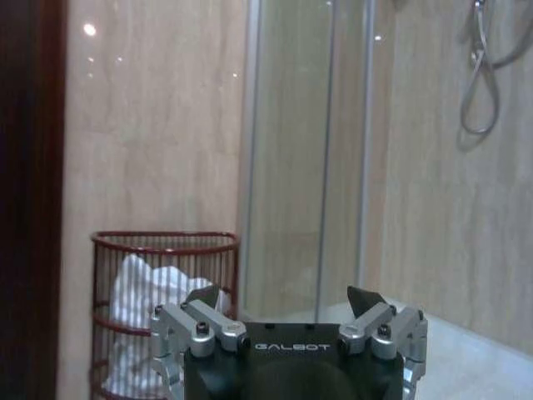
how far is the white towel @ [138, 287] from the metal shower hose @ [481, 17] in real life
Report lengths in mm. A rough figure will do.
approx. 1487 mm

